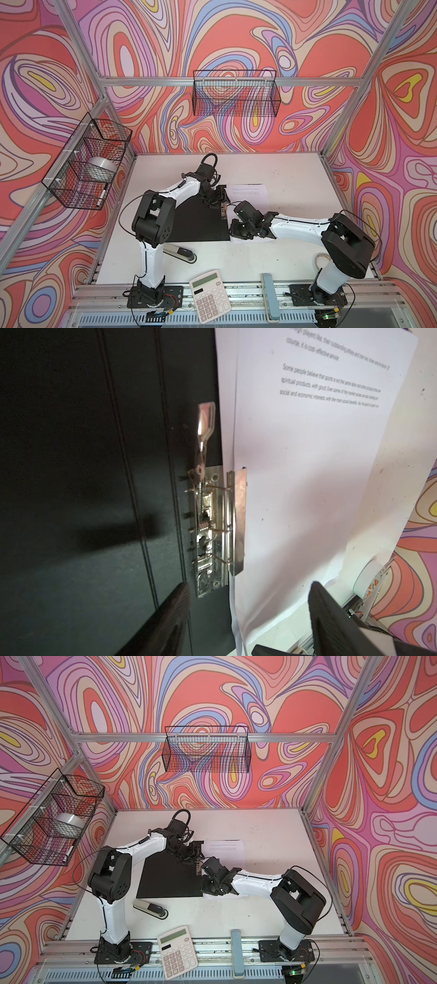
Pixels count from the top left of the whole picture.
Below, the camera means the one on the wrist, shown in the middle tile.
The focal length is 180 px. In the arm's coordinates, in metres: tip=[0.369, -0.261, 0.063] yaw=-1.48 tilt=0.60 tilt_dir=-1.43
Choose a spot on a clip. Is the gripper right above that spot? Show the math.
Clip: at (217, 521)
Where the gripper would land: (206, 543)
Offset right in the image ≈ 0.008 m
Offset up in the image ≈ 0.015 m
Image right, in the arm's axes = (cos(yaw), sin(yaw)) = (cos(-1.48), sin(-1.48)) = (0.091, -0.996)
Image up, in the arm's axes = (-sin(yaw), cos(yaw)) = (0.996, 0.091)
Move = offset right × image right + offset up × image up = 0.008 × (0.091, -0.996) + 0.015 × (0.996, 0.091) = (0.016, -0.007) m
New position = tip + move = (0.369, -0.261) + (0.016, -0.007) = (0.385, -0.268) m
Distance to move = √(0.016² + (-0.007)²) = 0.017 m
Lined up (within 0.02 m)? 0.017 < 0.02, so yes
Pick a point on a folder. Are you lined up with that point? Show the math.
Folder: at (80, 471)
Where the gripper would land: (206, 543)
Offset right in the image ≈ -0.052 m
Offset up in the image ≈ 0.060 m
Image right, in the arm's axes = (cos(yaw), sin(yaw)) = (cos(-1.48), sin(-1.48)) = (0.091, -0.996)
Image up, in the arm's axes = (-sin(yaw), cos(yaw)) = (0.996, 0.091)
Move = offset right × image right + offset up × image up = -0.052 × (0.091, -0.996) + 0.060 × (0.996, 0.091) = (0.055, 0.057) m
New position = tip + move = (0.369, -0.261) + (0.055, 0.057) = (0.424, -0.204) m
Distance to move = √(0.055² + 0.057²) = 0.079 m
Lined up (within 0.02 m)? 0.079 ≥ 0.02, so no
